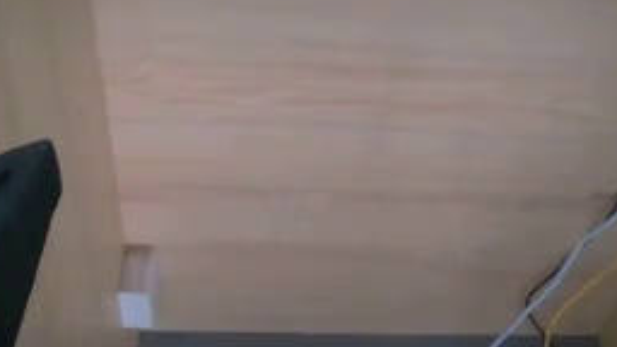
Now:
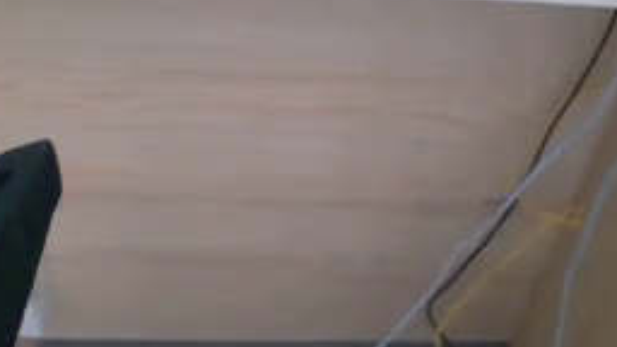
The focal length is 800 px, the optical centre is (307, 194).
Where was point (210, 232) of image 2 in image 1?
[323, 225]
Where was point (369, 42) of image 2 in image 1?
[509, 35]
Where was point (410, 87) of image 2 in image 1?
[542, 81]
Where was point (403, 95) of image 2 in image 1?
[534, 88]
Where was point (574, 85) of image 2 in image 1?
out of view
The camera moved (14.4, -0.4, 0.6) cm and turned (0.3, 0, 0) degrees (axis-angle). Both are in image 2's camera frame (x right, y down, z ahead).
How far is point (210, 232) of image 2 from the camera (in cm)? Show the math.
In image 1: (323, 225)
Lens distortion: small
With the camera's turn undone = (323, 225) rotated by (-0.3, 0, 0) degrees = (323, 229)
Parallax in x = 323 - 210 = 113 px
Pixels from centre = 323 - 307 = 16 px
Depth = (focal length * move right - pixels from centre * move ahead) / parallax = (800 * 14.4 - 16 * 0.6) / 113 = (11520 - 9.6) / 113 = 11510.4 / 113 = 101.9 cm
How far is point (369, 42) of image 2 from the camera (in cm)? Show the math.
In image 1: (509, 35)
Lens distortion: small
With the camera's turn undone = (509, 35) rotated by (-0.3, 0, 0) degrees = (509, 39)
Parallax in x = 509 - 369 = 140 px
Pixels from centre = 509 - 307 = 202 px
Depth = (focal length * move right - pixels from centre * move ahead) / parallax = (800 * 14.4 - 202 * 0.6) / 140 = (11520 - 121.2) / 140 = 11398.8 / 140 = 81.4 cm
